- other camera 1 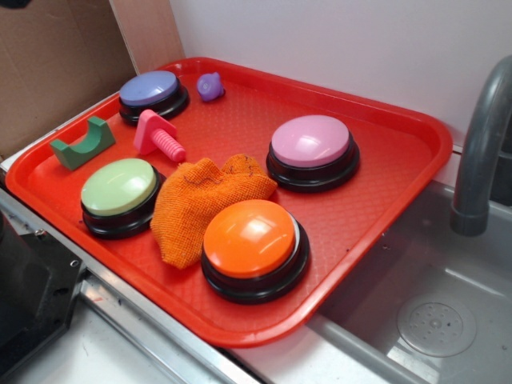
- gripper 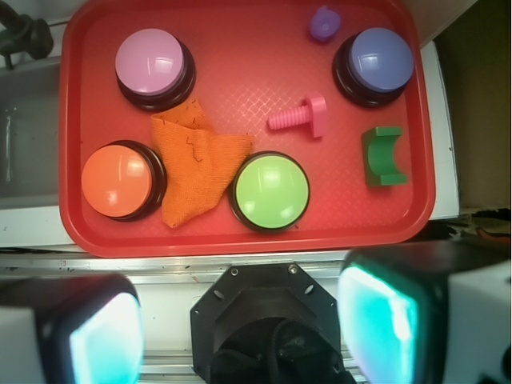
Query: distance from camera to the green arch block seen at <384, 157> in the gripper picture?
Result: 10.8in
